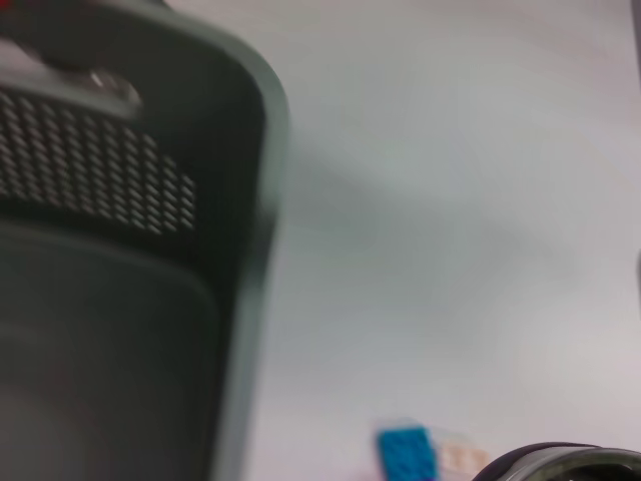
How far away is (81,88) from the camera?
0.30m

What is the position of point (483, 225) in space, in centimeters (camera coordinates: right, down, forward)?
(13.1, -1.5, 47.4)

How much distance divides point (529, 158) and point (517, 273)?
11.4cm

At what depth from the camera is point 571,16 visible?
62.2cm

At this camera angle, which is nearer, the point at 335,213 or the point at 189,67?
the point at 189,67

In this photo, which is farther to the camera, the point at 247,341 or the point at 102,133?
the point at 102,133

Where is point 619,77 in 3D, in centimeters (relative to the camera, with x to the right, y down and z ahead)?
(29.4, -16.2, 59.4)

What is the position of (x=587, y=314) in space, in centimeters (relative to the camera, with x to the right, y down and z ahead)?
(20.2, 5.1, 45.6)

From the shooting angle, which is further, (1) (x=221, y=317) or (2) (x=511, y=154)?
(2) (x=511, y=154)

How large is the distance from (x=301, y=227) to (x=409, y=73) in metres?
0.19

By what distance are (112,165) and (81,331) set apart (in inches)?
4.19

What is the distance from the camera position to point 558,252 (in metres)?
0.48

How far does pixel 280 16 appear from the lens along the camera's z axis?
532 mm

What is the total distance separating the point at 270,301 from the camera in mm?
408

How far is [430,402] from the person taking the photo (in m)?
0.40

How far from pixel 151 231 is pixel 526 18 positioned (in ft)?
1.44

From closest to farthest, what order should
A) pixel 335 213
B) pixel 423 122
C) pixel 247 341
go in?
pixel 247 341 → pixel 335 213 → pixel 423 122

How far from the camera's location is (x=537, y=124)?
539 mm

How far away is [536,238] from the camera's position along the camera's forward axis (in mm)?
479

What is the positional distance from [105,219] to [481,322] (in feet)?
0.86

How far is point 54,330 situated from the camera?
0.37m

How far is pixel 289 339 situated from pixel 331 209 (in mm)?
106

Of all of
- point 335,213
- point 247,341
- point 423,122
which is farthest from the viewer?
point 423,122
